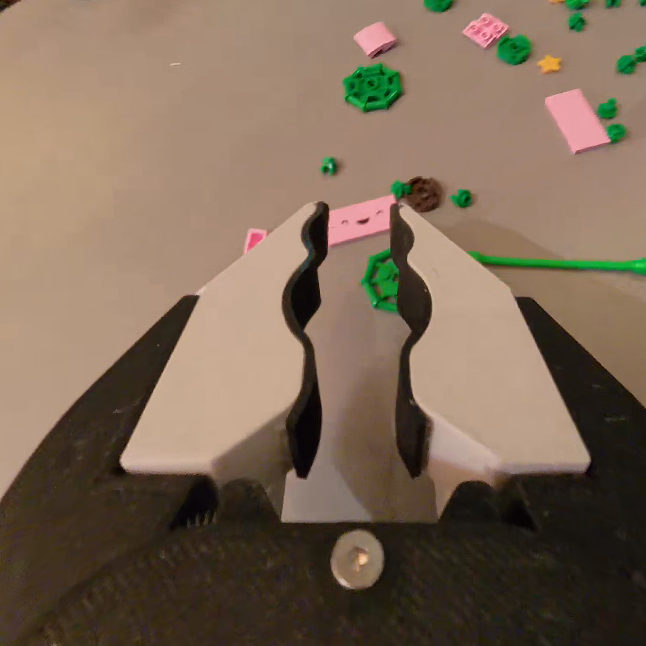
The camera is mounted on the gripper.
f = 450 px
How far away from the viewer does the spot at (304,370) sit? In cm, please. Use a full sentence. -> From where the picture was taken, the spot at (304,370) is about 8.1 centimeters away.
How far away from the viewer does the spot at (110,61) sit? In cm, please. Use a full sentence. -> From where the picture was taken, the spot at (110,61) is about 24.3 centimeters away.
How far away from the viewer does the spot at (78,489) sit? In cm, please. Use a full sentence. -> From where the picture was taken, the spot at (78,489) is about 6.8 centimeters away.
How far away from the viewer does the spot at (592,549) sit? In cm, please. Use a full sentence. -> From where the picture was taken, the spot at (592,549) is about 5.6 centimeters away.
